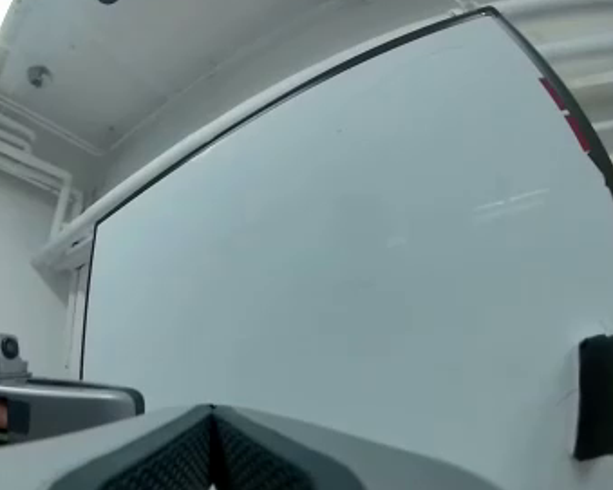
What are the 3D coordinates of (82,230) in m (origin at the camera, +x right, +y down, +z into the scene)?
(-1.453, -0.131, 1.411)

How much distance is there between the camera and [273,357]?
389 millimetres

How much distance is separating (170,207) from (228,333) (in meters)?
0.365

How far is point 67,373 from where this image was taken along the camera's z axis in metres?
1.686

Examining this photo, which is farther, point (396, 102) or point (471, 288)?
point (396, 102)

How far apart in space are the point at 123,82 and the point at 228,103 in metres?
0.985

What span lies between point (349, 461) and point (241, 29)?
2.346m

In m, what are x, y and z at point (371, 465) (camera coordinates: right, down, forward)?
(0.020, 0.056, 0.060)

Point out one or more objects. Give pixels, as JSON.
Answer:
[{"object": "black eraser", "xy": [599, 398]}]

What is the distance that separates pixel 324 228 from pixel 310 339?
16.1 centimetres

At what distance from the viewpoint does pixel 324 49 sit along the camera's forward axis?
5.143 feet

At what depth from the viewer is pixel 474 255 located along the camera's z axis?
1.063 feet

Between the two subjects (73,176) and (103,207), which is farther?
(73,176)

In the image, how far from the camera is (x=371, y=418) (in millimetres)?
312

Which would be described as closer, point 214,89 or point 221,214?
point 221,214

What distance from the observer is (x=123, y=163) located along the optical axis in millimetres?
2185

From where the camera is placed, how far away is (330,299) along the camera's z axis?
382mm

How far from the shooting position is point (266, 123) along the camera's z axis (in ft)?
1.748
